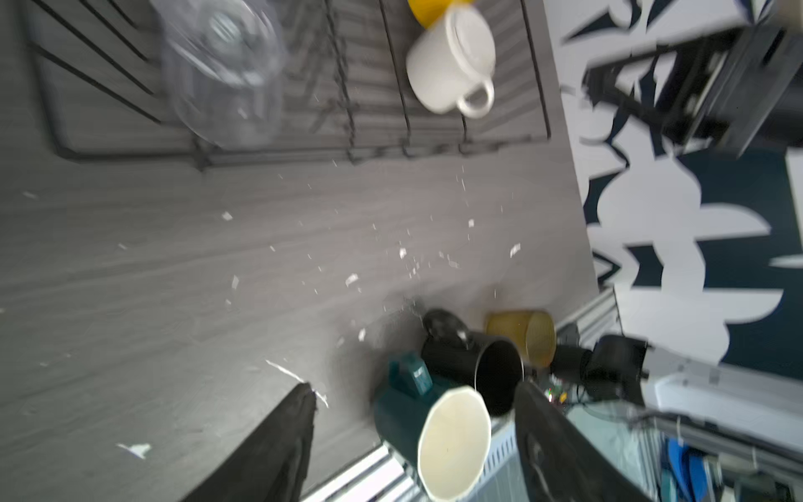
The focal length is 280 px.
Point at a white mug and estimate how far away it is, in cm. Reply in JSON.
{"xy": [453, 55], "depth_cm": 30.4}
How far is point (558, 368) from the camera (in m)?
0.456
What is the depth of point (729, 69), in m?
0.160
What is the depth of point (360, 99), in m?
0.342
